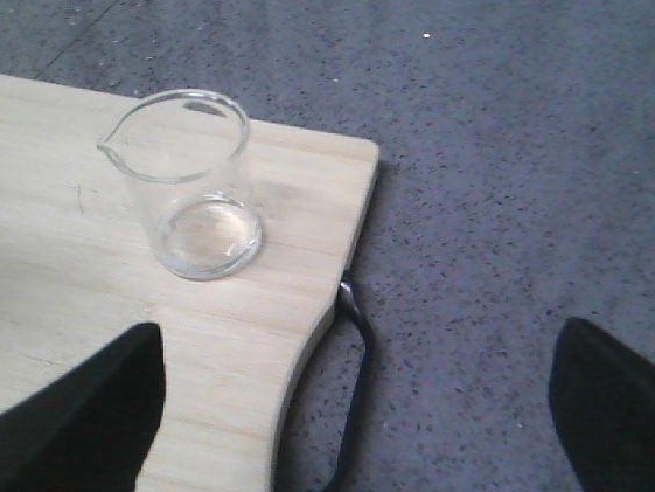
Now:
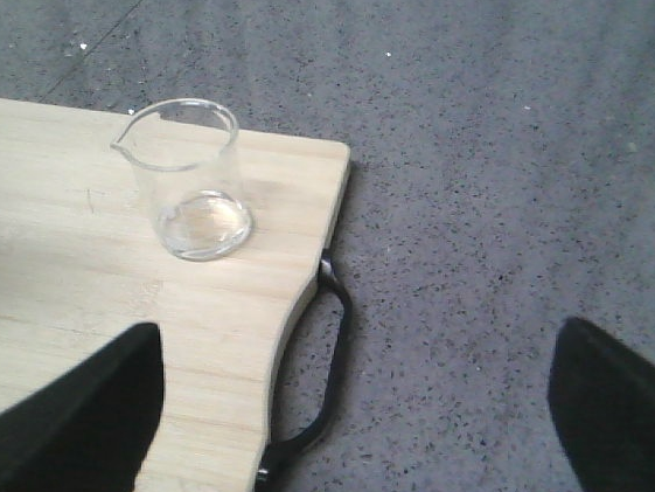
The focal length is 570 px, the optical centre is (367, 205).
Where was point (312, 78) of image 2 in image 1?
[339, 61]
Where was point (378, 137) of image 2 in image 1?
[411, 133]
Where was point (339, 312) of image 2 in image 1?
[358, 346]
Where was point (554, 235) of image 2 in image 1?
[612, 262]
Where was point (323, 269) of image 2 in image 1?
[343, 295]
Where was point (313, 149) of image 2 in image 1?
[337, 146]
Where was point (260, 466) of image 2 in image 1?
out of view
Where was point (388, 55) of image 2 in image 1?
[426, 36]
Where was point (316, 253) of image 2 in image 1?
[336, 276]
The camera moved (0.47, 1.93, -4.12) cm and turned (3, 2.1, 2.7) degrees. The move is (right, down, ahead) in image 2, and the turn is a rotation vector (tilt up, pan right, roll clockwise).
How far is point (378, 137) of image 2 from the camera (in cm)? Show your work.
Match in image 1: (411, 133)
Lens distortion: small
With the camera's turn undone = (411, 133) rotated by (-3, -2.1, -2.7) degrees = (387, 162)
Parallax in y = 162 - 137 = 25 px
Pixels from centre = 162 - 205 = -43 px
Depth = (focal length × move down - pixels from centre × move ahead) / parallax = (570 × 1.93 - (-43) × (-4.12)) / 25 = (1100.1 - 177.16) / 25 = 922.94 / 25 = 36.9 cm
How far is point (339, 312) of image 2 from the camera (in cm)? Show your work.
Match in image 1: (358, 346)
Lens distortion: small
With the camera's turn undone = (358, 346) rotated by (-3, -2.1, -2.7) degrees = (344, 379)
Parallax in y = 379 - 312 = 67 px
Pixels from centre = 379 - 205 = 174 px
Depth = (focal length × move down - pixels from centre × move ahead) / parallax = (570 × 1.93 - 174 × (-4.12)) / 67 = (1100.1 - (-716.88)) / 67 = 1816.98 / 67 = 27.1 cm
